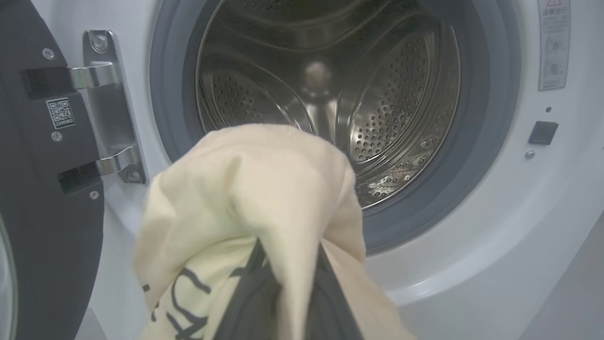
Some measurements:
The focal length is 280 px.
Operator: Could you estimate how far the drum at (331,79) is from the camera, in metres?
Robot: 0.608 m
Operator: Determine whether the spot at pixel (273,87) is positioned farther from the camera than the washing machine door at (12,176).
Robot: Yes
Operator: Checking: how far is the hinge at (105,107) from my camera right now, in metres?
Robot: 0.251 m
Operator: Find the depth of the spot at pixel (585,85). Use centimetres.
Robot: 25.3 cm
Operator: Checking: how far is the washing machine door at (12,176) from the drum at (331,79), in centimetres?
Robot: 53.4 cm
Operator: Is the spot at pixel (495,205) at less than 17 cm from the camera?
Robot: No
